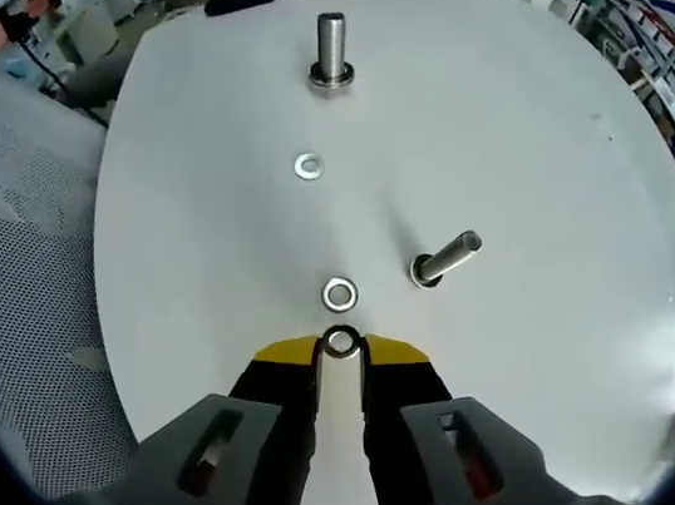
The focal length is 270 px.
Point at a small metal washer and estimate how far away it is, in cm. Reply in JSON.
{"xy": [338, 283], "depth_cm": 14.3}
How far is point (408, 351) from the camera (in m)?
0.088
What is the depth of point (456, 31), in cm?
25.9
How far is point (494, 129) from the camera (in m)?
0.190
